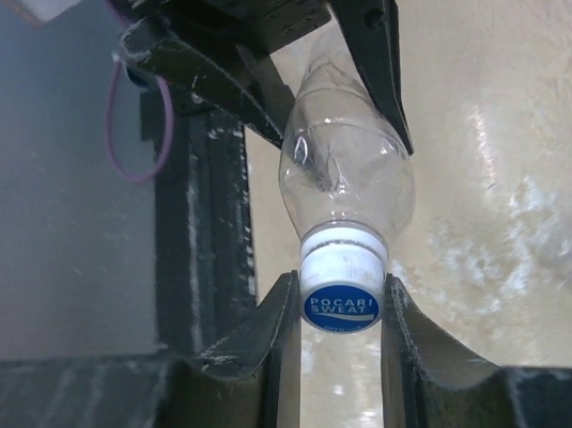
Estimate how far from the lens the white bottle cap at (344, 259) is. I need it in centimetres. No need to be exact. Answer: 13 cm
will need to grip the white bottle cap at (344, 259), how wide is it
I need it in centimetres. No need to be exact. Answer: 3 cm
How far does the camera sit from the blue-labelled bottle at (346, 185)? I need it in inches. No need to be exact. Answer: 6 in
